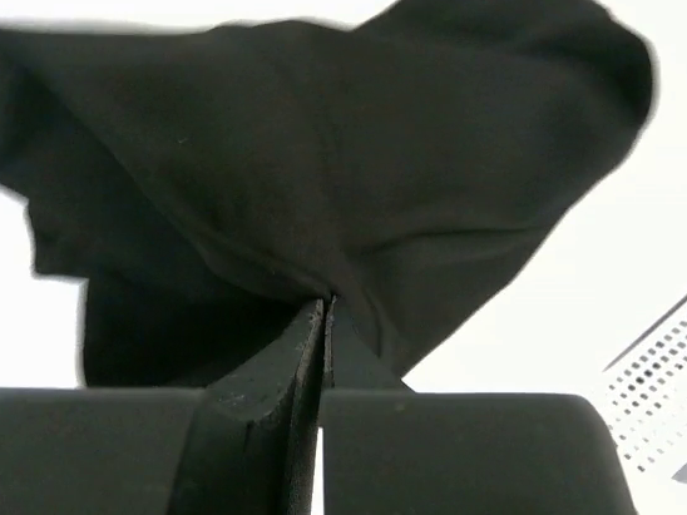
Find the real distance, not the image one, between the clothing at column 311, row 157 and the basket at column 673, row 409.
0.410 meters

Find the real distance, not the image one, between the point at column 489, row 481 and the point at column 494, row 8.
0.223 meters

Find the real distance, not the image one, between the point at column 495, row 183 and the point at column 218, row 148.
0.111 meters

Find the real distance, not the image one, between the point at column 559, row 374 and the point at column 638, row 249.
0.133 meters

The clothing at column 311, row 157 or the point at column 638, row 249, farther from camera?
The point at column 638, row 249

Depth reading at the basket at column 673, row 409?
0.415 meters

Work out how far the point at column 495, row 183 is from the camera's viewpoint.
0.201 meters

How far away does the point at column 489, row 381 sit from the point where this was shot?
0.407 meters

